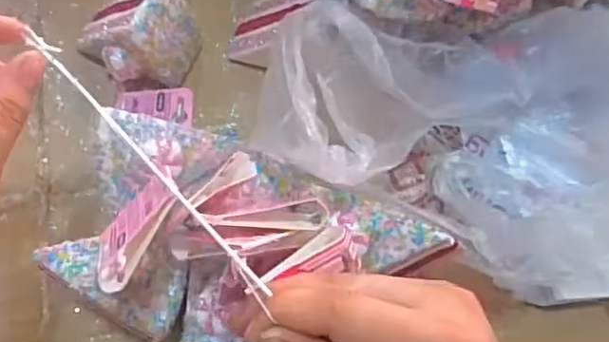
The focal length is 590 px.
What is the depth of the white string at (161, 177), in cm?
27.3
